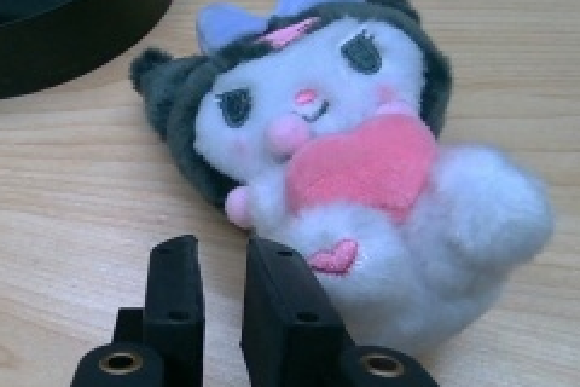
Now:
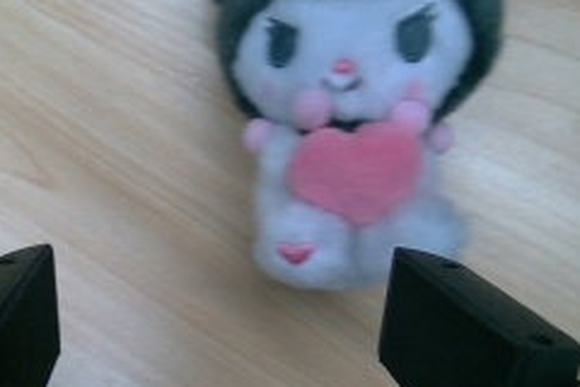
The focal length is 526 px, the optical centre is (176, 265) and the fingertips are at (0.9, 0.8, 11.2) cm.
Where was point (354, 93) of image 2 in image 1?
[326, 115]
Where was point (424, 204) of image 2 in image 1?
[465, 152]
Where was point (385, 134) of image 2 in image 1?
[380, 115]
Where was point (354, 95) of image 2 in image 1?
[327, 117]
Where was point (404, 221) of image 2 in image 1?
[452, 175]
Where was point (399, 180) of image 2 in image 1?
[420, 146]
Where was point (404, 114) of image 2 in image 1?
[389, 110]
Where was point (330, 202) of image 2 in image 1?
[351, 191]
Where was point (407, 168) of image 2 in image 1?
[421, 135]
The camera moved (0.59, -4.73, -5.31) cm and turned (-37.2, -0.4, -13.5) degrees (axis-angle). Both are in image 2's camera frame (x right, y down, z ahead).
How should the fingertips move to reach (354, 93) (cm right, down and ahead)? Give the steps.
Match in image 1: (326, 115)
Lens distortion: small
With the camera's turn undone = (326, 115) rotated by (37.2, 0.4, 13.5) degrees = (517, -350)
Disparity in y = -350 - 93 = -443 px
Pixels from centre = -350 - 265 = -615 px
Depth = (focal length * move down - pixels from centre * move ahead) / disparity = (526 * (-4.73) - (-615) * (-5.31)) / (-443) = (-2487.98 - 3265.65) / (-443) = -5753.63 / (-443) = 13.0 cm
Right of the camera = (x - centre x) * depth / focal length = (354 - 176) * 13.0 / 526 = 4.4 cm
Down from the camera = (y - centre y) * depth / focal length = (93 - 265) * 13.0 / 526 = -4.3 cm
Offset = (right, down, depth) - fingertips = (4.4, -4.3, 13.0) - (0.9, 0.8, 11.2) = (3.5, -5.1, 1.8) cm
Would the fingertips close on that exact spot? no
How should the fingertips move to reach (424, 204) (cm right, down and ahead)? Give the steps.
Match in image 1: (465, 152)
Lens distortion: small
With the camera's turn undone = (465, 152) rotated by (37.2, 0.4, 13.5) degrees = (669, -214)
Disparity in y = -214 - 204 = -418 px
Pixels from centre = -214 - 265 = -479 px
Depth = (focal length * move down - pixels from centre * move ahead) / disparity = (526 * (-4.73) - (-479) * (-5.31)) / (-418) = (-2487.98 - 2543.49) / (-418) = -5031.47 / (-418) = 12.0 cm
Right of the camera = (x - centre x) * depth / focal length = (424 - 176) * 12.0 / 526 = 5.7 cm
Down from the camera = (y - centre y) * depth / focal length = (204 - 265) * 12.0 / 526 = -1.4 cm
Offset = (right, down, depth) - fingertips = (5.7, -1.4, 12.0) - (0.9, 0.8, 11.2) = (4.8, -2.2, 0.8) cm
Would the fingertips close on that exact spot? no
